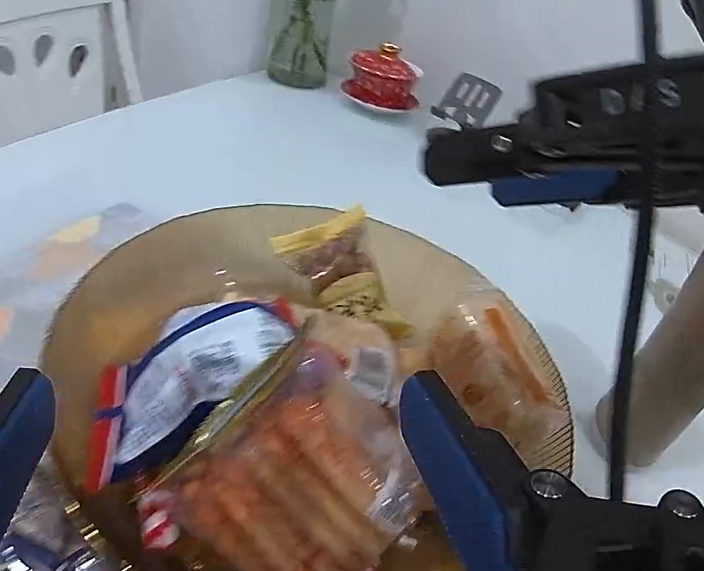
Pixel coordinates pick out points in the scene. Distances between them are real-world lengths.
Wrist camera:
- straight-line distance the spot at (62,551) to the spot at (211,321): 11.8 cm
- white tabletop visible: true
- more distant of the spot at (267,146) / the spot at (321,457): the spot at (267,146)
